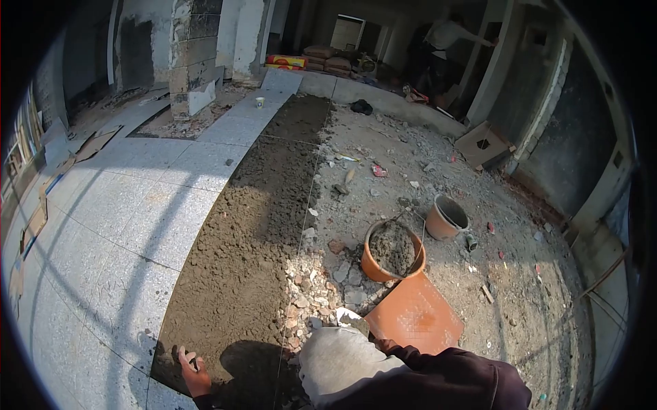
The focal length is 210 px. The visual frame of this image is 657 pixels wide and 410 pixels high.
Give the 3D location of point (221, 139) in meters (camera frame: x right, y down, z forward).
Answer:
(-0.637, -0.507, 1.131)

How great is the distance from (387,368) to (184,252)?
73.2cm

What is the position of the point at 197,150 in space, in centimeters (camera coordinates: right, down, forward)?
(-73.8, -40.7, 102.1)

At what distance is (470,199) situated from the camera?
140.9cm

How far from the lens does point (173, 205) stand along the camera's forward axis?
2.493ft

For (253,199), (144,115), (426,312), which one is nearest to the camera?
(426,312)

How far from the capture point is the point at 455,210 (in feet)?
3.243

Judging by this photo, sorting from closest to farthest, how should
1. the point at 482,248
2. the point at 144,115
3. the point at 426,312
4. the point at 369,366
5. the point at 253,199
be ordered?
1. the point at 369,366
2. the point at 426,312
3. the point at 253,199
4. the point at 482,248
5. the point at 144,115

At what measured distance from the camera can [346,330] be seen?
0.313 meters

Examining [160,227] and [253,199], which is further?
[253,199]

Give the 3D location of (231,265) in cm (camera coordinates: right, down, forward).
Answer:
(-32.8, 16.0, 68.8)

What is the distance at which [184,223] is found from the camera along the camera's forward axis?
2.366 feet

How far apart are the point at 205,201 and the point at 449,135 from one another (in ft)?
9.579

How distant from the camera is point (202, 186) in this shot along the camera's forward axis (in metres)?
0.861

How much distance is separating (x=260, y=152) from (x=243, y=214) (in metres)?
0.475

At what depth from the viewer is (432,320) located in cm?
70.0

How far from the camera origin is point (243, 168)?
1.029m

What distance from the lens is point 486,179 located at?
6.050 feet

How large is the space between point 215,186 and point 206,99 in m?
1.029

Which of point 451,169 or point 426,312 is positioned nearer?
point 426,312

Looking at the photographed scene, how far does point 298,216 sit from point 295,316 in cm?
42.4

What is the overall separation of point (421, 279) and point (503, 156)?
6.706 ft

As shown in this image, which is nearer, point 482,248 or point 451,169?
point 482,248
